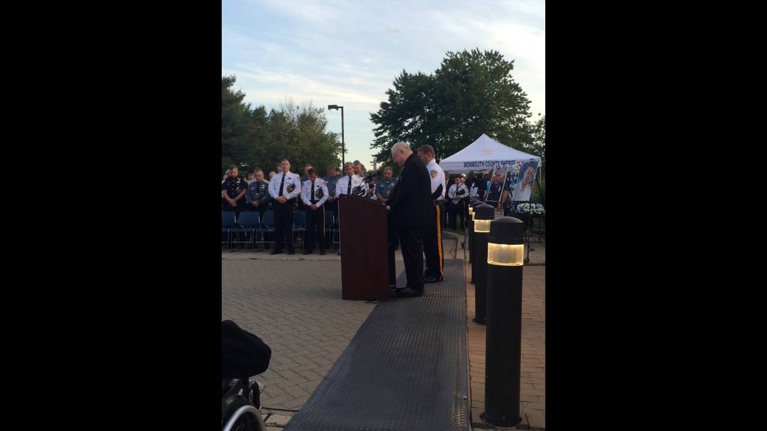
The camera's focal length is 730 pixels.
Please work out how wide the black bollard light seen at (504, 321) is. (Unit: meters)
It's about 0.20 m across.

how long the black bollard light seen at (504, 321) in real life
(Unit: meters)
Approximately 1.23 m.

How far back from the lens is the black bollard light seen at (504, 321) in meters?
Roughly 4.29 m from the viewpoint.

